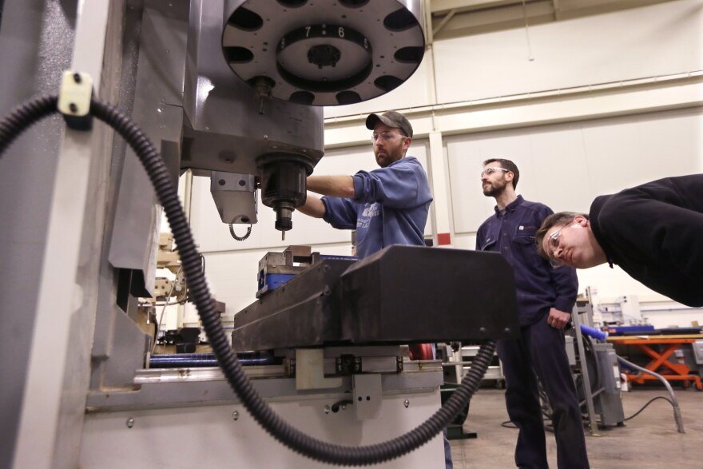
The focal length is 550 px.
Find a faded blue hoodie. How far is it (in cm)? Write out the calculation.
Pixel: (384, 207)
Endpoints: (339, 228), (429, 184)
Span in pixels = sqrt((429 - 339)**2 + (228 - 184)**2) = 100 px
Physical span ~ 43.4 cm
Distance = focal length * physical span / span in pixels = 550 * 43.4 / 100 = 238.7 cm
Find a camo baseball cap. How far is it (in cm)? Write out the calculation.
Pixel: (390, 121)
Endpoints: (366, 118), (411, 125)
Span in pixels = sqrt((411 - 366)**2 + (125 - 118)**2) = 46 px
Physical span ~ 22.0 cm
Distance = focal length * physical span / span in pixels = 550 * 22.0 / 46 = 263.0 cm
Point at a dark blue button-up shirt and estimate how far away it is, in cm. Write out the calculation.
Pixel: (527, 260)
Endpoints: (497, 207), (559, 309)
Span in pixels = sqrt((559 - 497)**2 + (309 - 207)**2) = 119 px
Physical span ~ 67.3 cm
Distance = focal length * physical span / span in pixels = 550 * 67.3 / 119 = 311.1 cm
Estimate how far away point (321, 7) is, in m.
1.537
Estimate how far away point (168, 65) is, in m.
1.594
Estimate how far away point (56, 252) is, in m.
1.111
